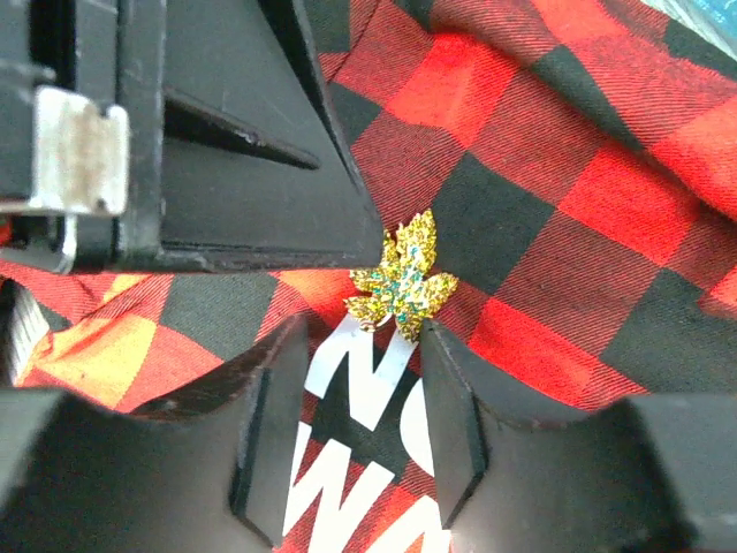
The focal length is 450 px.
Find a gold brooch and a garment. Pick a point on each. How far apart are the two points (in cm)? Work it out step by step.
Gold brooch: pixel (403, 294), depth ≈ 15.5 cm
Garment: pixel (561, 131), depth ≈ 15.0 cm
Offset in the image plane ≈ 7.6 cm
Depth offset = 15.5 − 15.0 = 0.5 cm
Distance = √(offset in the image plane² + depth offset²) = √(7.6² + 0.5²) = 7.6 cm
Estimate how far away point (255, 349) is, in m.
0.114
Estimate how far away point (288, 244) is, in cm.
9.6
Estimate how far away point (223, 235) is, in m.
0.083
